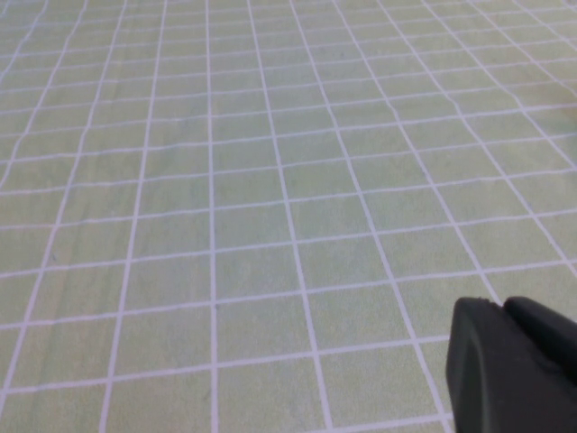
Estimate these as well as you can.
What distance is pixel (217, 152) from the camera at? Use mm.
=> 402 mm
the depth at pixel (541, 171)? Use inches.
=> 14.5 in
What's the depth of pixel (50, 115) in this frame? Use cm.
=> 45.0 cm
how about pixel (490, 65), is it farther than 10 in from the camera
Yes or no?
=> Yes
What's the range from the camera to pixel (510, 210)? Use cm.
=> 33.9 cm
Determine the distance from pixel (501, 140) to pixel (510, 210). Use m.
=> 0.084 m
